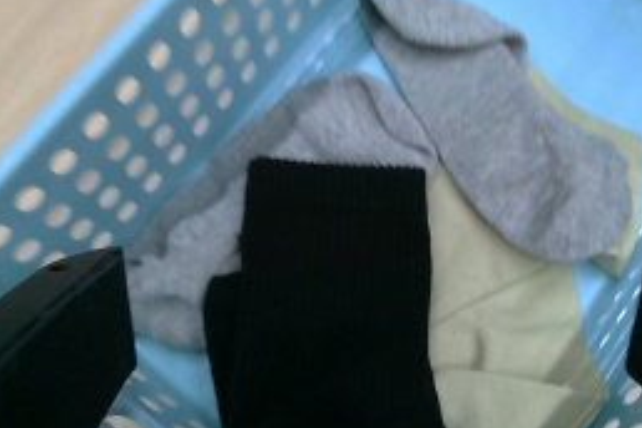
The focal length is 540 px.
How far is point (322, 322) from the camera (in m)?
0.195
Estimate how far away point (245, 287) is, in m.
0.194
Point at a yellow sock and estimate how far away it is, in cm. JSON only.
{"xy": [498, 334], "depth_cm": 21.5}
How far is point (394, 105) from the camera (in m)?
0.229
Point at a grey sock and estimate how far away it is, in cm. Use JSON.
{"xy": [493, 123], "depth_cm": 22.0}
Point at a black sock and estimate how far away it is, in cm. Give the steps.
Pixel: (339, 347)
Opposite edges: (213, 373), (427, 342)
Span in the image = √((427 − 213)² + (373 − 342)²) = 216 px
Physical span ≈ 8.0 cm
Distance from the camera = focal length × physical span ÷ span in the image = 540 × 8.0 ÷ 216 = 20.0 cm
